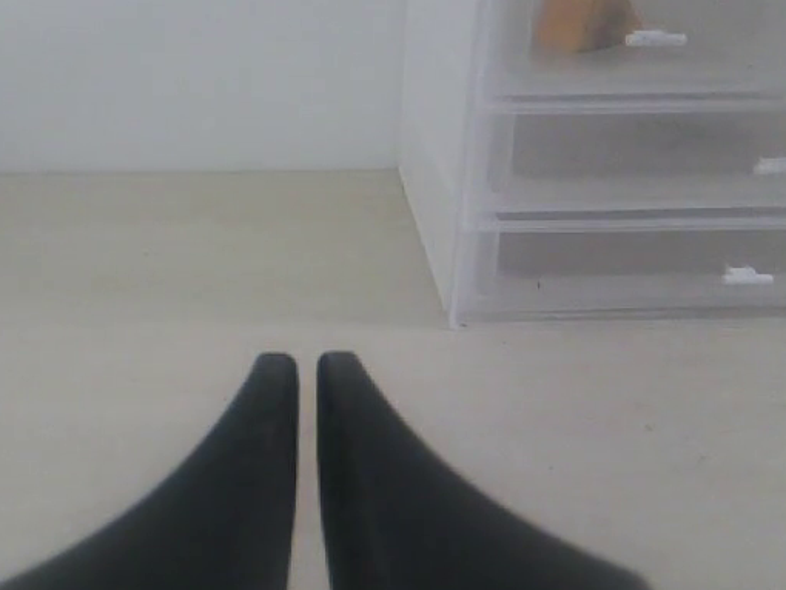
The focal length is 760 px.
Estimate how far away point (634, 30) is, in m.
0.410
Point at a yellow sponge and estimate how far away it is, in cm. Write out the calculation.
Pixel: (580, 11)
Edges: (538, 13), (635, 13)
Apparent size = 635 − 538 = 97 px
Real size ≈ 5.1 cm
Distance = focal length × real size / apparent size = 760 × 5.1 / 97 = 40.0 cm
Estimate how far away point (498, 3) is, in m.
0.396
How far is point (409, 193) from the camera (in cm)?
65.0
